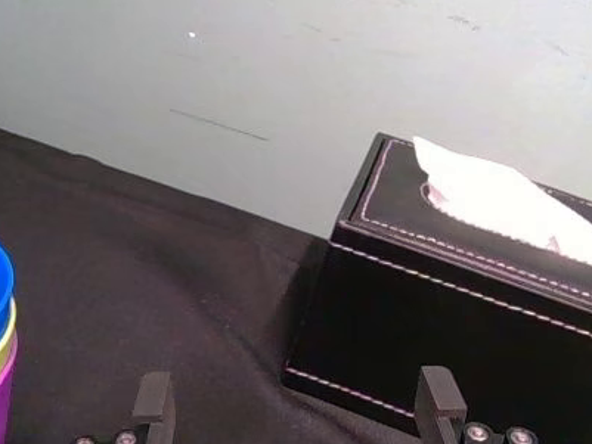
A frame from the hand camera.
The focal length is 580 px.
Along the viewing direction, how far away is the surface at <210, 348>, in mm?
288mm
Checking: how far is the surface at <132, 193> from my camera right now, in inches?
15.8in
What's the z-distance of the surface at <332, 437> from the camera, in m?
0.257m
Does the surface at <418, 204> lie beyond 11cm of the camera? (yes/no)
yes
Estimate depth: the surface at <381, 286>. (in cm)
24.2cm
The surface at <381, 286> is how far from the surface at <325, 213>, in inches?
17.9in
